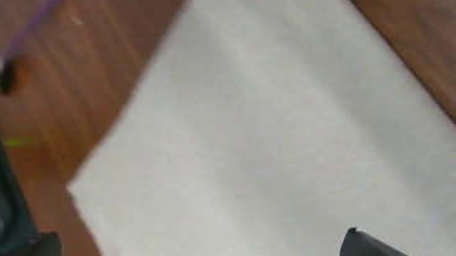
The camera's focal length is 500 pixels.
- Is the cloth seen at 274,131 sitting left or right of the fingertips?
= right
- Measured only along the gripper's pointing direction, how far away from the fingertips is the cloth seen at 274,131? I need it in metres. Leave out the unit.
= 0.10
